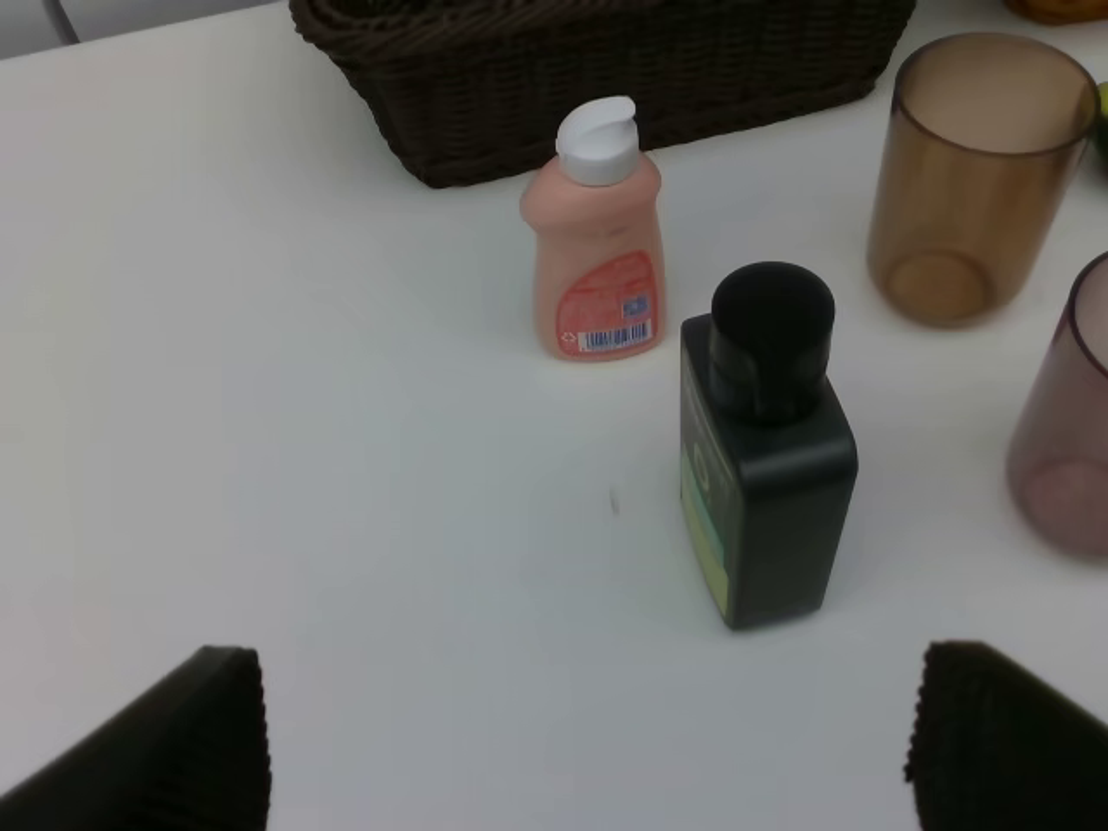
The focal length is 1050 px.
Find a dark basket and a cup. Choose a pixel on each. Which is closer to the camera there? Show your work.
Dark basket: at (471, 85), depth ≈ 46.6 cm
Cup: at (994, 111), depth ≈ 41.1 cm
Comparison: 41.1 < 46.6
Closer: cup
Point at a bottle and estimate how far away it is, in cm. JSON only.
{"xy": [767, 440], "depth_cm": 28.9}
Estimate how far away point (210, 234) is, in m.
0.513
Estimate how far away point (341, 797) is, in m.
0.354
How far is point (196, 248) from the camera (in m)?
0.508
